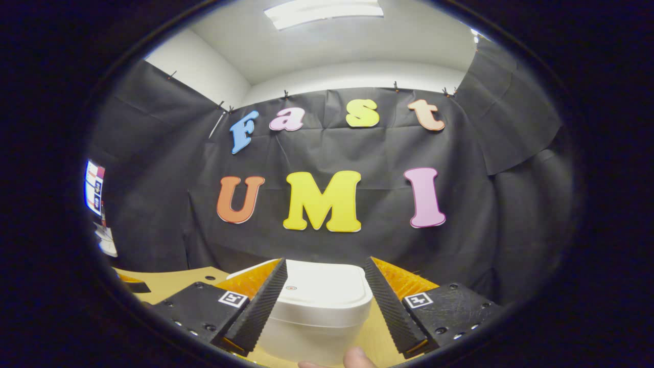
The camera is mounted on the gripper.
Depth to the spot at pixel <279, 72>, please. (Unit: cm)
160.4 cm.

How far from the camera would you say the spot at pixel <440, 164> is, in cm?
63.8 cm.

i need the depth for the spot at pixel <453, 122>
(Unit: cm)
64.2 cm.

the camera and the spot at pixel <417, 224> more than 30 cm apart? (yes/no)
Yes.

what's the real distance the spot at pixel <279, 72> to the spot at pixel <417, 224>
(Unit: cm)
247.8 cm.

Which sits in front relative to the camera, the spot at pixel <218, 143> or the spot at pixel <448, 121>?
The spot at pixel <448, 121>.

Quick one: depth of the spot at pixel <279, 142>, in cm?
86.7 cm.

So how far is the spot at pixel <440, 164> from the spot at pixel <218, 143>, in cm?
140.0 cm.

